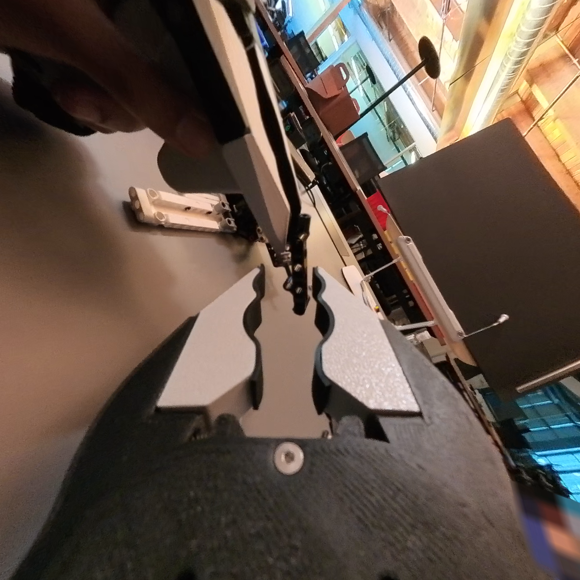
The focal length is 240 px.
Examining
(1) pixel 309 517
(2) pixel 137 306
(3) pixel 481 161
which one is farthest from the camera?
(3) pixel 481 161

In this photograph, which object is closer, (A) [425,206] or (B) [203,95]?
(B) [203,95]

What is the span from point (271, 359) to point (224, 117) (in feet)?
0.56

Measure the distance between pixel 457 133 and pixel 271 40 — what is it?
4478 mm

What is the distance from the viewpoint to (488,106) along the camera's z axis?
11.370ft

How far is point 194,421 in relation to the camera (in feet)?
0.20

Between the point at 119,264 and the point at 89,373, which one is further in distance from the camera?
the point at 119,264

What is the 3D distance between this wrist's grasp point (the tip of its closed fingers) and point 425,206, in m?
0.44

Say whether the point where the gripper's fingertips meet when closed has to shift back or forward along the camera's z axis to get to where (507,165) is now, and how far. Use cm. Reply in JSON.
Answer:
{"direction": "forward", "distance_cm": 31.3}

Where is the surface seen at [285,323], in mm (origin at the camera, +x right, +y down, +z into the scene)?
(-4, 36, 256)

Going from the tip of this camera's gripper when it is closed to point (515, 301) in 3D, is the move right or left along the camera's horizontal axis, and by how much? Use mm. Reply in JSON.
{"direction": "right", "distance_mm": 407}

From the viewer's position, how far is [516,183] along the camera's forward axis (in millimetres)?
459

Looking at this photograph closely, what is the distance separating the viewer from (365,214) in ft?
5.89

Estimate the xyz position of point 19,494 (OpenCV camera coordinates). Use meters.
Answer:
(-0.087, 0.065, 0.078)

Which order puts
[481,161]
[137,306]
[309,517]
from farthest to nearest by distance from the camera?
[481,161]
[137,306]
[309,517]

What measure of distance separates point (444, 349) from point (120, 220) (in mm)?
4446

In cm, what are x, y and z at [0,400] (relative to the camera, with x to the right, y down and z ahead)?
(-9.9, 3.8, 8.3)

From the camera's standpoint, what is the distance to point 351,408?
6.7 cm

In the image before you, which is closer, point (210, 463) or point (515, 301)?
point (210, 463)

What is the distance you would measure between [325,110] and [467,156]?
191.9cm

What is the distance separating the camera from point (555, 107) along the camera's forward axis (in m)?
3.14

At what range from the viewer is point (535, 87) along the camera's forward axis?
3.19m

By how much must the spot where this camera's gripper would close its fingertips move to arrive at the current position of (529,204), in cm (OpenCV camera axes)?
(44.5, -14.4, 29.9)

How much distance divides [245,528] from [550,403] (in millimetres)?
7304

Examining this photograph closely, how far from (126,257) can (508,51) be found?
436.5cm

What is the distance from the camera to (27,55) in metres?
0.10

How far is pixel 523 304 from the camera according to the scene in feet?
1.43
